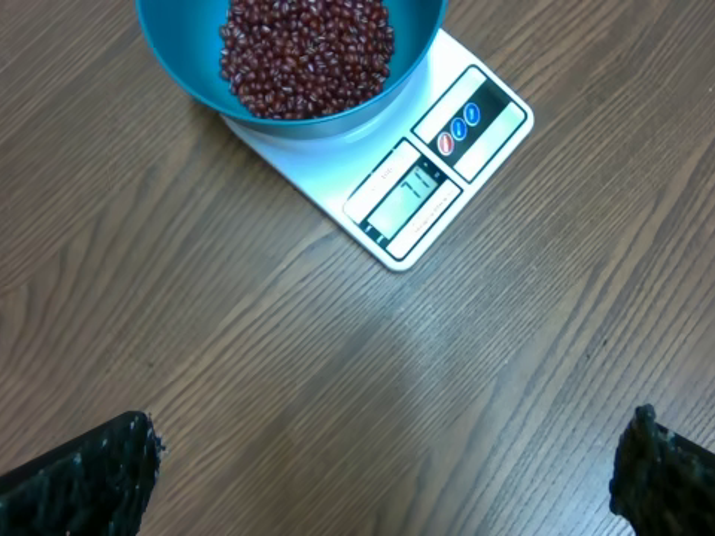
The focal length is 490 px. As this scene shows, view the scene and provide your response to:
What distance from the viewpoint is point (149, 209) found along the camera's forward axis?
35.4 centimetres

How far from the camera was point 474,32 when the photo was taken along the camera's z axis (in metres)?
0.36

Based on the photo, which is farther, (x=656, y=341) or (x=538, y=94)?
(x=538, y=94)

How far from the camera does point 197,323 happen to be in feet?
1.12

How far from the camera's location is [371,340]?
33.4cm

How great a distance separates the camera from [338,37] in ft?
1.02

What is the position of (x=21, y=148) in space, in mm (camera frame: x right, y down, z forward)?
(-241, -86, 364)

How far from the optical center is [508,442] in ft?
1.05

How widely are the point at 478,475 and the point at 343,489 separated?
91 mm

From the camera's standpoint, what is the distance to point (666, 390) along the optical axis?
0.32 metres

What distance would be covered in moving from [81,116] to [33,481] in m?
0.36

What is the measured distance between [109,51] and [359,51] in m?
0.20

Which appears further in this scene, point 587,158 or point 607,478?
point 587,158

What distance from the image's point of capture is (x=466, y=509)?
1.040ft

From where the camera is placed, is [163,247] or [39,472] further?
[163,247]

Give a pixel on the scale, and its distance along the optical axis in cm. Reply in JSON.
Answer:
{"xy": [422, 188], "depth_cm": 32.9}

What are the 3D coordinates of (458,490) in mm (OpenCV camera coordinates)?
(68, 150, 319)

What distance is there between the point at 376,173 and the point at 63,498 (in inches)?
10.95
